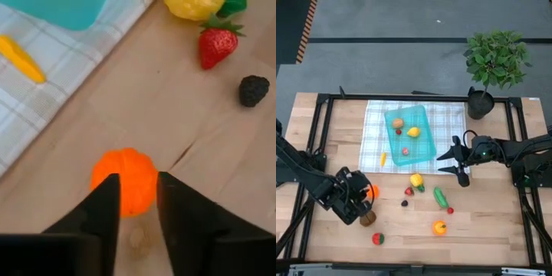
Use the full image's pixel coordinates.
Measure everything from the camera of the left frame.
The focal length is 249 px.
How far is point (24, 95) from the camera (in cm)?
20.9
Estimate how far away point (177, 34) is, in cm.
23.8
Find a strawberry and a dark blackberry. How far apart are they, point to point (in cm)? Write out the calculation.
Strawberry: pixel (216, 44), depth ≈ 21.3 cm
Dark blackberry: pixel (254, 90), depth ≈ 20.9 cm
Gap in the image plane ≈ 5.1 cm
Depth gap = 21.3 - 20.9 = 0.4 cm
Total distance = sqrt(gap in the image plane^2 + depth gap^2) = sqrt(5.1^2 + 0.4^2) = 5.1 cm
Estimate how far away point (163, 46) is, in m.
0.234
